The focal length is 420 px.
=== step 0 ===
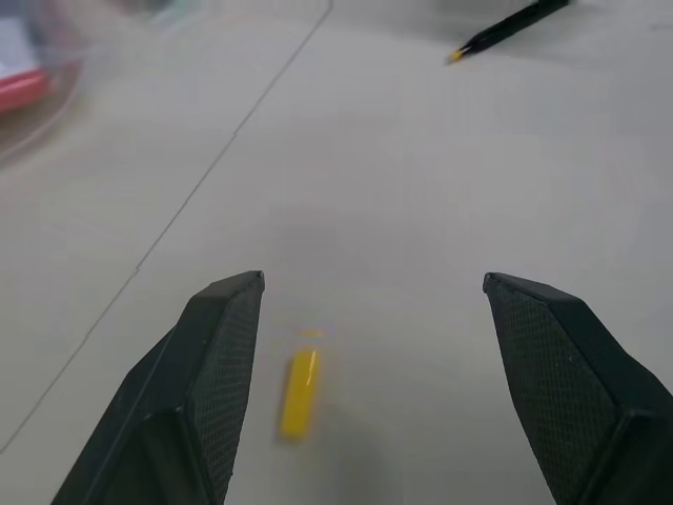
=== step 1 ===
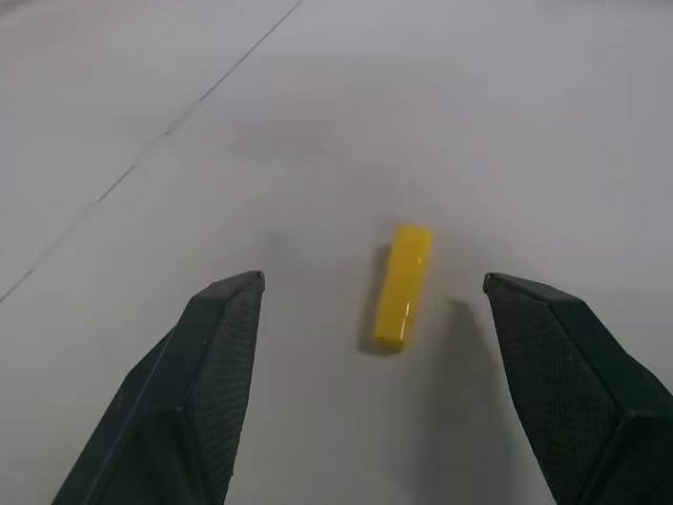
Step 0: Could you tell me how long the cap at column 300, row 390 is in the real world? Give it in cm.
close to 3.6 cm

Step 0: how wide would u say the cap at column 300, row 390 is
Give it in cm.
Maybe 1.1 cm.

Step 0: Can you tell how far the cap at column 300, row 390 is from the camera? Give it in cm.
Looks like 16.7 cm.

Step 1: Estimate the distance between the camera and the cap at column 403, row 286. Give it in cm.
Its depth is about 11.1 cm.

